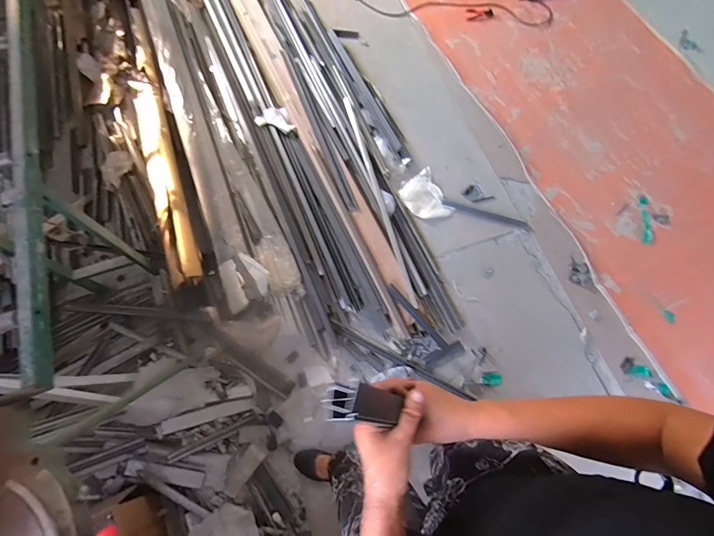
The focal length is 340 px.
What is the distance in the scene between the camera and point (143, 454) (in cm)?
116.3

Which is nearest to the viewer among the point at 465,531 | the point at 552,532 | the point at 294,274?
the point at 552,532

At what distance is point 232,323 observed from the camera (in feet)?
4.56

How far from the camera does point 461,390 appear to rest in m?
1.35

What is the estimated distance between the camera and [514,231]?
64.29 inches

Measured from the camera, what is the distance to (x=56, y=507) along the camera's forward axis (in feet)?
2.02

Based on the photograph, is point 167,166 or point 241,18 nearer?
point 167,166

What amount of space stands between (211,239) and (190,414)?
70.7 centimetres

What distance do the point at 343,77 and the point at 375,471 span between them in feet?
6.65

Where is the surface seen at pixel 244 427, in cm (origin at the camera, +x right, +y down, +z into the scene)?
(-42.7, 60.4, 128.7)

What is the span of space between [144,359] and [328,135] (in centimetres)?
130.9

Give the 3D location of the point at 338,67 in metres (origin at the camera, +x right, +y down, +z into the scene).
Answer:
(-0.106, -1.161, 1.960)

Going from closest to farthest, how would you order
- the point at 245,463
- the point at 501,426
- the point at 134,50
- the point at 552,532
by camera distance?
1. the point at 552,532
2. the point at 501,426
3. the point at 245,463
4. the point at 134,50

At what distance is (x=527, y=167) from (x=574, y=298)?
71.6 cm

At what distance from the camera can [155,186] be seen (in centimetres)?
156.2

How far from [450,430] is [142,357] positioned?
1.27m

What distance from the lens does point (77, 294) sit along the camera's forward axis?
1.43m

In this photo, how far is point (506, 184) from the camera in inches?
68.68

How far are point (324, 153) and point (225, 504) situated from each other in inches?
59.85

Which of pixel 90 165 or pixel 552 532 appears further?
pixel 90 165

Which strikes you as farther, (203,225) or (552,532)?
(203,225)

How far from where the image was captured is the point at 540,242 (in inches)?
63.16

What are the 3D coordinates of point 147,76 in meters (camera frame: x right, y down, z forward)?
(-1.112, -1.016, 1.794)
